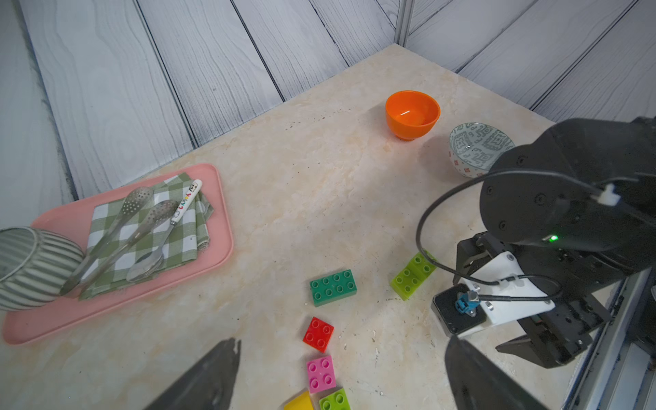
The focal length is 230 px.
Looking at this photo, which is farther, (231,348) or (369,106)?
(369,106)

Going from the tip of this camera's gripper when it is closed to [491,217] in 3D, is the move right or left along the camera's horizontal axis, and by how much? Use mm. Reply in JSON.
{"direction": "right", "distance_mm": 102}

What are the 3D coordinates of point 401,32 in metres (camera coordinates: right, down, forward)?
(0.192, -0.507, 0.671)

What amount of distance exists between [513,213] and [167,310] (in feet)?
1.34

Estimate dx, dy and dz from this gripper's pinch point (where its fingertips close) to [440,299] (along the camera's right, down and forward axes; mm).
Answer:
(89, 15, 102)

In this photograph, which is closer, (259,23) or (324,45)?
(259,23)

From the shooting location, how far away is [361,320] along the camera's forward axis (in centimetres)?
32.2

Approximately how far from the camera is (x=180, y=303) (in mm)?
327

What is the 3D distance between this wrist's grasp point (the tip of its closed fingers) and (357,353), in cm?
24.0

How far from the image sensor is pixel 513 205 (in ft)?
0.45

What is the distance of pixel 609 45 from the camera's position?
1.497 feet

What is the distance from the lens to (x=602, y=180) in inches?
4.11

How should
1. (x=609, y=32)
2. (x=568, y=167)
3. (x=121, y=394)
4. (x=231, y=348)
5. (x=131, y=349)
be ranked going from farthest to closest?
(x=609, y=32) > (x=131, y=349) > (x=121, y=394) > (x=568, y=167) > (x=231, y=348)

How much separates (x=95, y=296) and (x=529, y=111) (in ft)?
2.91

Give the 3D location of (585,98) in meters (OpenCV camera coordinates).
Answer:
(0.543, -0.245, 0.500)

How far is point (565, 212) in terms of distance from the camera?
0.371 feet

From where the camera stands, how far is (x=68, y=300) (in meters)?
0.32

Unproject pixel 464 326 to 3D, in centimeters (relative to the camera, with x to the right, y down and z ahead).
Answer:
(10.3, 8.3, 18.5)

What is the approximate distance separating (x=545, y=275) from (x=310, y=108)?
51.5 centimetres

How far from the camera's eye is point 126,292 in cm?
32.9

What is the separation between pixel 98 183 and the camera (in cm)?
41.3

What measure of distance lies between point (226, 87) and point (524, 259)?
0.56 metres

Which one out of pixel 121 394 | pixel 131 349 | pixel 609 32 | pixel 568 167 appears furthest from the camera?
pixel 609 32

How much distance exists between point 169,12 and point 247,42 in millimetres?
132

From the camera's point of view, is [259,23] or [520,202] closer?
[520,202]

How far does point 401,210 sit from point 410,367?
0.728ft

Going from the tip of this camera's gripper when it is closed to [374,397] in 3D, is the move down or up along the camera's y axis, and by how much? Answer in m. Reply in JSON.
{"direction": "down", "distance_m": 0.155}
